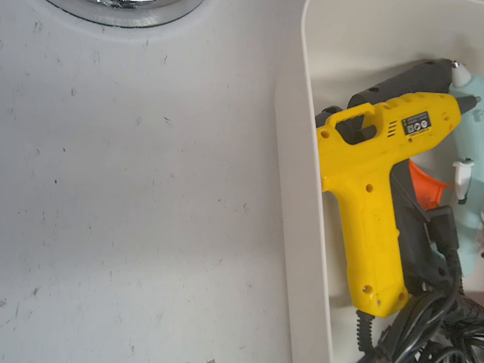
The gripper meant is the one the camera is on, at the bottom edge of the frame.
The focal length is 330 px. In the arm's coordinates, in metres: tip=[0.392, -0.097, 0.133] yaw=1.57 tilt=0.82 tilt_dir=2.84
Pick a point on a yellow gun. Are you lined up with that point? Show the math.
Yellow gun: at (417, 118)
Where the gripper would land if it went straight down: (193, 319)
Offset right in the picture ~ 0.131 m
Offset up in the picture ~ 0.115 m
Picture right, in the arm's axes = (cos(yaw), sin(yaw)) = (cos(1.57), sin(1.57)) = (0.001, 1.000)
Picture up, in the arm's axes = (-sin(yaw), cos(yaw)) = (-1.000, 0.001)
Move = offset right * picture right + offset up * picture up = 0.131 * (0.001, 1.000) + 0.115 * (-1.000, 0.001) = (-0.115, 0.131) m
Target = tip + move = (0.392, -0.097) + (-0.115, 0.131) = (0.277, 0.034) m
Length of the move = sqrt((-0.115)**2 + 0.131**2) = 0.174 m
Lined up (within 0.02 m)? 0.174 >= 0.02, so no
